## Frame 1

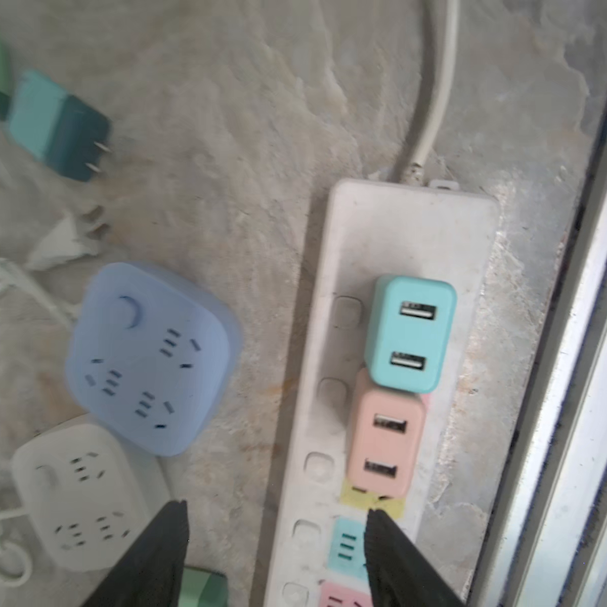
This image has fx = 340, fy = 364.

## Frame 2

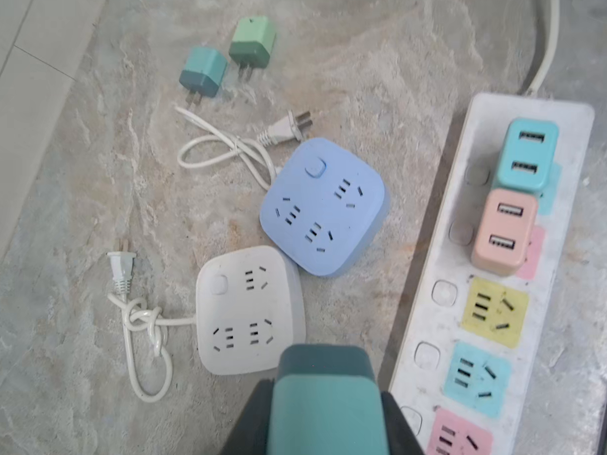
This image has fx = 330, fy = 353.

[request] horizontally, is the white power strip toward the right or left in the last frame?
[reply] right
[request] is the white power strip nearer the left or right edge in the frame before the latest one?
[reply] right
